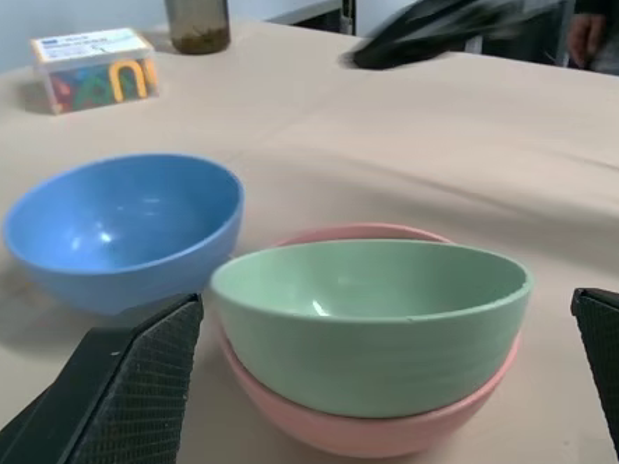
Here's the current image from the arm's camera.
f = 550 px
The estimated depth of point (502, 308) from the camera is 18.6 cm.
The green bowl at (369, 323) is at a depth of 17.5 cm.
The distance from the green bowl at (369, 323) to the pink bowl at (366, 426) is 4.4 cm.
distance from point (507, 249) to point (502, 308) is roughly 19.9 cm
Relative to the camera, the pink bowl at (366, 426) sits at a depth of 19.3 cm.
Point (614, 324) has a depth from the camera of 8.7 cm.
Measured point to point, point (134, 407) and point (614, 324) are 7.5 cm apart.
